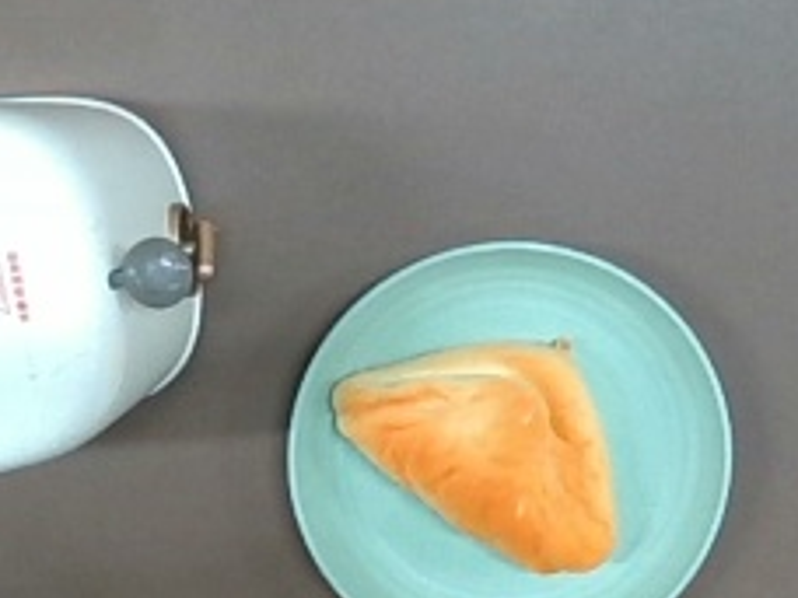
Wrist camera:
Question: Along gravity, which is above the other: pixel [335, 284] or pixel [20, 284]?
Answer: Pixel [20, 284] is higher.

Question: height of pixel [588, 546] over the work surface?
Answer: It's 2.9 centimeters up.

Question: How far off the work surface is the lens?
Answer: The camera is at 61.2 centimeters.

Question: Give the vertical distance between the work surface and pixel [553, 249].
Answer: Its height is 1.8 centimeters.

